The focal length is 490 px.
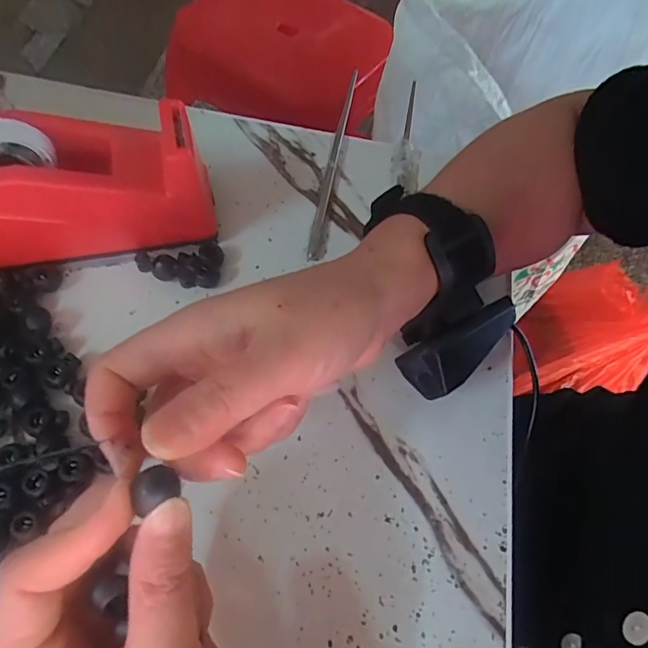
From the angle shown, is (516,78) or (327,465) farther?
(516,78)

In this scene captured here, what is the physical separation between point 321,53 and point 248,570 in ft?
2.397

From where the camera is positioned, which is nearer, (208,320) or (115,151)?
(208,320)

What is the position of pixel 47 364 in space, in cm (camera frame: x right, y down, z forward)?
(-14.6, 2.1, 25.9)

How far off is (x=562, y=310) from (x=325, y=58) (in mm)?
611

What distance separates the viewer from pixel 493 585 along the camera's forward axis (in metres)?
0.235

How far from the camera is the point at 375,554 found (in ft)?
0.780

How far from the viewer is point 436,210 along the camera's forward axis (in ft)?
0.751

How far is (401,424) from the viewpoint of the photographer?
0.267m

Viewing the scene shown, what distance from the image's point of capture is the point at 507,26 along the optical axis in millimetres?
676

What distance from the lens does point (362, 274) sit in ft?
0.647

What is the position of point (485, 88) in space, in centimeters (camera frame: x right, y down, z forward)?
(14.7, -21.4, 44.6)

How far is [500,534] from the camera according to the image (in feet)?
0.808

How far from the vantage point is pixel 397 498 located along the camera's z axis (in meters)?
0.250

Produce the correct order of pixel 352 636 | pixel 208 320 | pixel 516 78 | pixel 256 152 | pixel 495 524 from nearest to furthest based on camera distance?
pixel 208 320, pixel 352 636, pixel 495 524, pixel 256 152, pixel 516 78

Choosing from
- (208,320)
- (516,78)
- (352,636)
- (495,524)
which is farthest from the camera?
(516,78)

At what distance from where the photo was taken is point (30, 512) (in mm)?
226

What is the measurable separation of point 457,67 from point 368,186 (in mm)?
217

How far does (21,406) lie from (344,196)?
231 mm

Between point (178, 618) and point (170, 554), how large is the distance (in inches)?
0.73

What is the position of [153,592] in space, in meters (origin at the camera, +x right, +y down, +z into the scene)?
(-0.053, 0.083, 0.151)

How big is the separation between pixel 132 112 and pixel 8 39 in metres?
1.407

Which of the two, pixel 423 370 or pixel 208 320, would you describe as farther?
pixel 423 370
